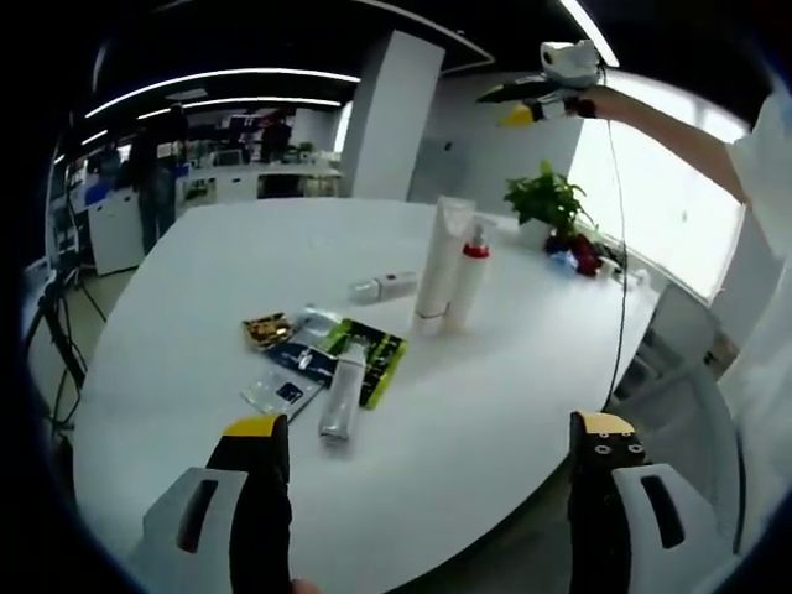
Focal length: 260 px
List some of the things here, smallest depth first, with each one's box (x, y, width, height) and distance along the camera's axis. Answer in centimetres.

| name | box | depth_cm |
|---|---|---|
| white bottle | [319, 338, 47, 103] | 19.0 |
| gold brown packet | [243, 313, 52, 38] | 28.0 |
| white tube | [413, 197, 62, 138] | 28.5 |
| white bottle | [443, 222, 47, 108] | 32.7 |
| white bottle | [350, 272, 68, 32] | 41.7 |
| green potted plant | [504, 161, 88, 88] | 86.9 |
| white cabinet | [215, 168, 44, 36] | 157.9 |
| green potted plant | [297, 141, 17, 21] | 394.2 |

